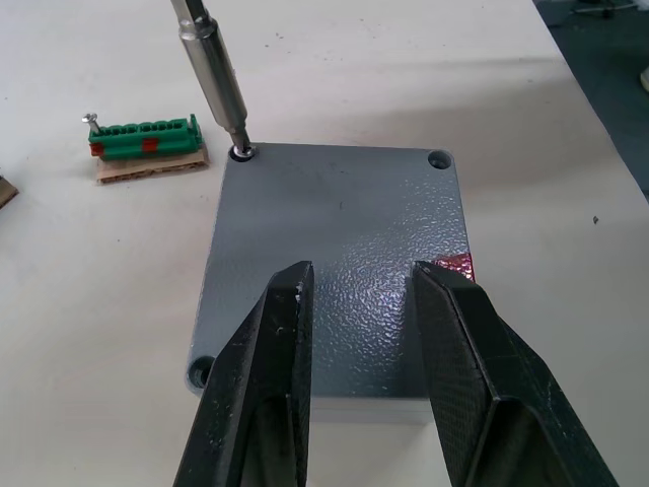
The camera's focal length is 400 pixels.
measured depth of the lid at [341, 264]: 11 cm
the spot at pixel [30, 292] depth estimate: 16 cm
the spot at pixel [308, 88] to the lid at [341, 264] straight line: 15 cm
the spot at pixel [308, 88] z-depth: 23 cm
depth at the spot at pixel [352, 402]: 9 cm
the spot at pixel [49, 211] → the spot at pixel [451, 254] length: 18 cm
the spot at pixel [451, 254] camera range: 11 cm
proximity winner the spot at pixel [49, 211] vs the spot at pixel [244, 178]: the spot at pixel [244, 178]
